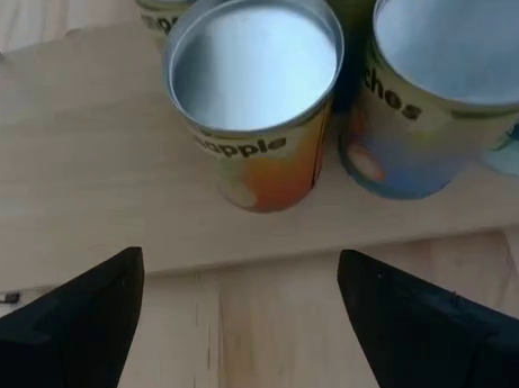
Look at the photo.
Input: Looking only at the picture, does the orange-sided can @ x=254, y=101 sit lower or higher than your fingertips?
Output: higher
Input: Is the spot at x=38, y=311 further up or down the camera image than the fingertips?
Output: down
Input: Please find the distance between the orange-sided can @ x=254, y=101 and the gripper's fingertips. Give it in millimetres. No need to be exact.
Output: 57 millimetres
